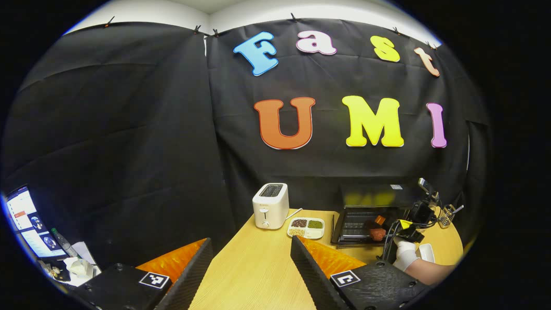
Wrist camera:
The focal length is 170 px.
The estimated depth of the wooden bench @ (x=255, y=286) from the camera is 32 centimetres.
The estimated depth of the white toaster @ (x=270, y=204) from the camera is 58 centimetres.
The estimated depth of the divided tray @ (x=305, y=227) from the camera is 59 centimetres.
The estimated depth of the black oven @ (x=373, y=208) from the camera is 42 centimetres.
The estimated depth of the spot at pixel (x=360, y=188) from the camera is 58 centimetres.
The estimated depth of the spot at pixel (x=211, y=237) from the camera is 76 centimetres.
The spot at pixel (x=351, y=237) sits 47 centimetres from the camera.
